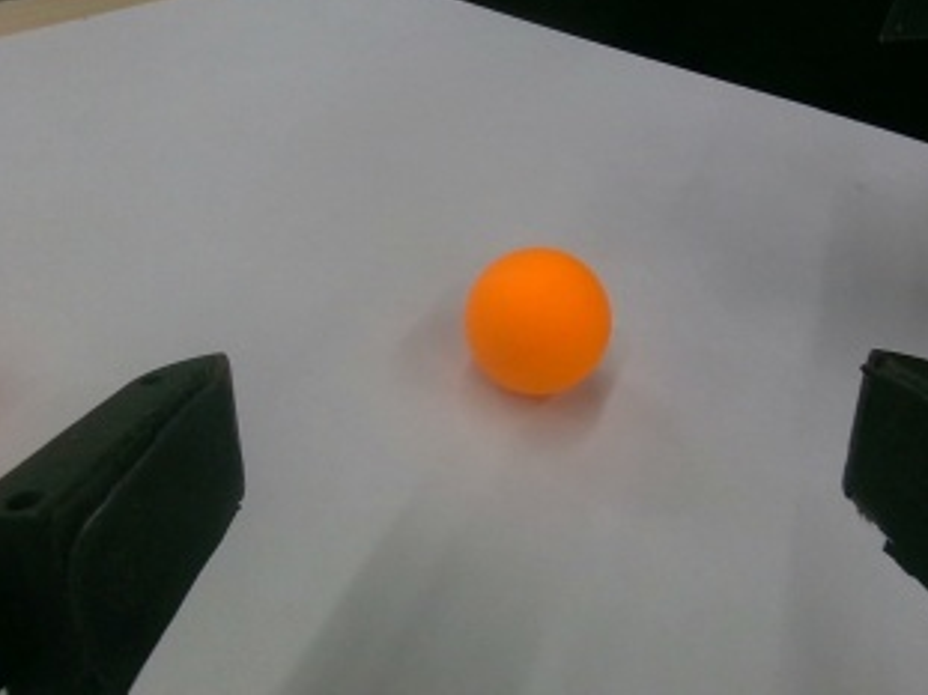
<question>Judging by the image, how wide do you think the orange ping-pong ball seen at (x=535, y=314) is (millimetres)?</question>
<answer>37 millimetres</answer>
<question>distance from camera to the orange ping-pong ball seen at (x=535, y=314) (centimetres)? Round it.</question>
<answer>16 centimetres</answer>
